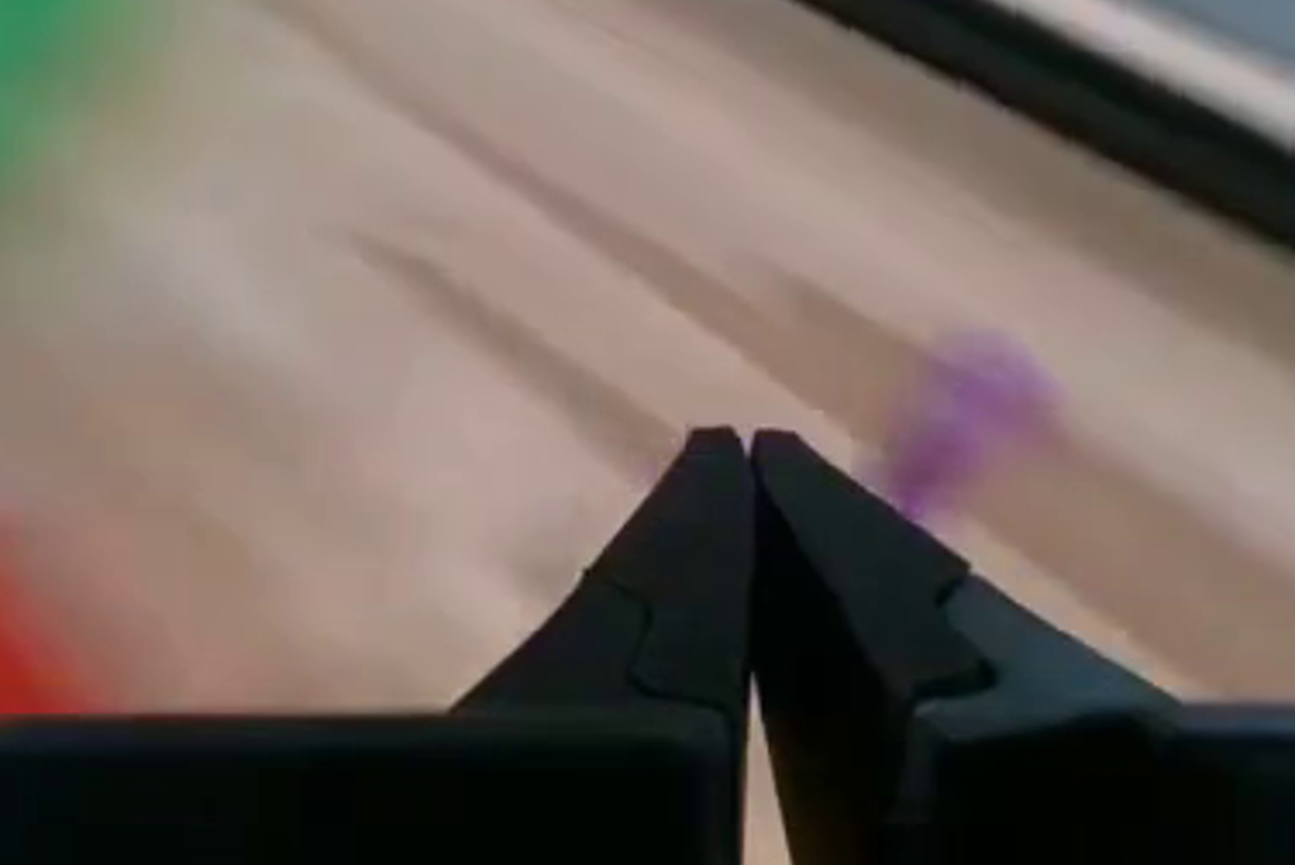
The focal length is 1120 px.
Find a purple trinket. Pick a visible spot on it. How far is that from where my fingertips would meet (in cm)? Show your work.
Where the fingertips would meet: at (759, 474), depth ~ 10.9 cm
Purple trinket: at (969, 411), depth ~ 28.4 cm
Ahead = object depth - fingertip depth = 28.4 - 10.9 = 17.5 cm
Right of the fingertips ~ 7.1 cm
Down from the fingertips ~ 1.4 cm
Straight-line distance = sqrt(ahead**2 + right**2 + down**2) = sqrt(17.5**2 + 7.1**2 + 1.4**2) = 18.9 cm
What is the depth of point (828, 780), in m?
0.074
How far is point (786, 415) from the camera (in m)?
0.300
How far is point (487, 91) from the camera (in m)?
0.375
